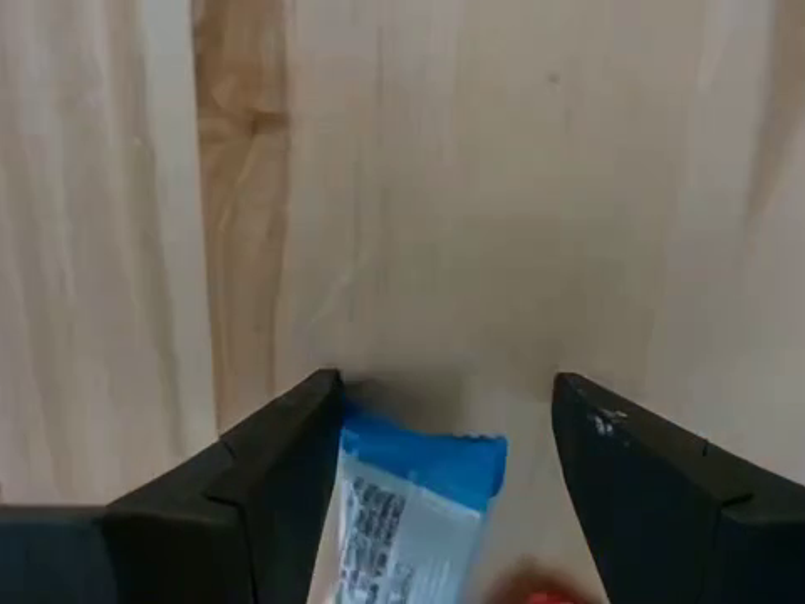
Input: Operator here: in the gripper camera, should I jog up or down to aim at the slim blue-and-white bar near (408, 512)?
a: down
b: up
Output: a
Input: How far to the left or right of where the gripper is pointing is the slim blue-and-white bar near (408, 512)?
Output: left: 0.9cm
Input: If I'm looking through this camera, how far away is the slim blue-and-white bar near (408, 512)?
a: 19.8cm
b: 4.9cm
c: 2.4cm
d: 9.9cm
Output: d
